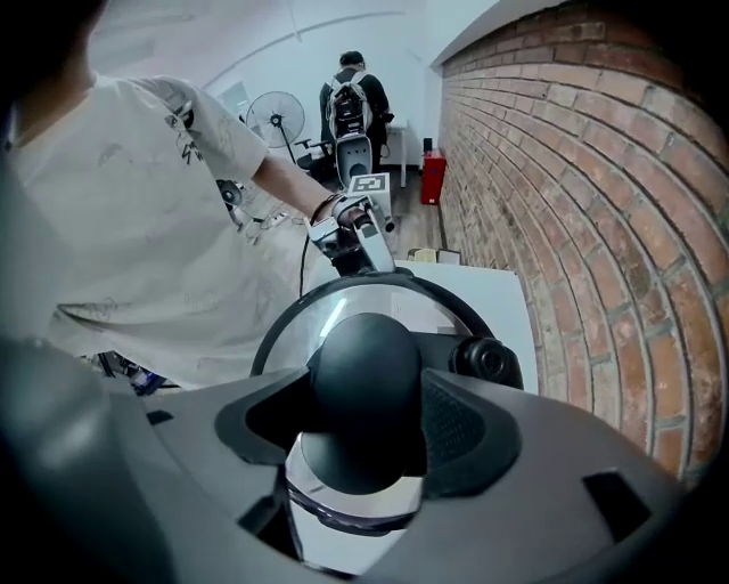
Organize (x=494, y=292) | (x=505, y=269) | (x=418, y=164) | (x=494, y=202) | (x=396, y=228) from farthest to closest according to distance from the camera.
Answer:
(x=418, y=164) → (x=396, y=228) → (x=494, y=202) → (x=505, y=269) → (x=494, y=292)

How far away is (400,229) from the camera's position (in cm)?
160.1

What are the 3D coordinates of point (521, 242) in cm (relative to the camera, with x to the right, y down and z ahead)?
(47.9, -13.3, 41.0)

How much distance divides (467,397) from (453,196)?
145.9cm

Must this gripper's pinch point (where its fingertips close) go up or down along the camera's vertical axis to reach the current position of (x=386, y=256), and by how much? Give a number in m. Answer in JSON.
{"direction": "up", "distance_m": 0.090}

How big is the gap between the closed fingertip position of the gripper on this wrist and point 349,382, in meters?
0.013

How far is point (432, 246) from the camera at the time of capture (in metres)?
1.443

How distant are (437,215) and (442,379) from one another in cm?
192.0

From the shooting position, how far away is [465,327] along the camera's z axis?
0.153 m

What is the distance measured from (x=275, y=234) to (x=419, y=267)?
1899mm

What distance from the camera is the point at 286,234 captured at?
1786mm

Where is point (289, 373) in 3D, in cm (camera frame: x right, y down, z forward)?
(-4.4, 5.2, 9.3)

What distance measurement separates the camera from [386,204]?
0.814 feet

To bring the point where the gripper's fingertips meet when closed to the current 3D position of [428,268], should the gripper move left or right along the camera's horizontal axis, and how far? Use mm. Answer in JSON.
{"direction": "right", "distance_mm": 182}

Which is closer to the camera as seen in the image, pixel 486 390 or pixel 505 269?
pixel 486 390

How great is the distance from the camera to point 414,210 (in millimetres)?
1739

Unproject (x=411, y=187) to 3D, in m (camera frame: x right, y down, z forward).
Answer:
(0.611, -1.261, 1.992)

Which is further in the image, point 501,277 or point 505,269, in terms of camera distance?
point 505,269

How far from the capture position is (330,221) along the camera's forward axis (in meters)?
0.256

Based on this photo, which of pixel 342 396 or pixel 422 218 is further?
pixel 422 218

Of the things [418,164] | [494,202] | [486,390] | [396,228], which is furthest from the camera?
[418,164]

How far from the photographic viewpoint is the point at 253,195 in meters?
2.559

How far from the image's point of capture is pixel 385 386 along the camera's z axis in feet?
0.306

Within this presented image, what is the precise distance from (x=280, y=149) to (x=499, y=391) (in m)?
3.462

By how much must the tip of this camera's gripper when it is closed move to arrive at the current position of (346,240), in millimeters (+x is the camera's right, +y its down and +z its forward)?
(-20, -126, 161)

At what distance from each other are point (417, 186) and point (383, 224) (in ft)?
7.251
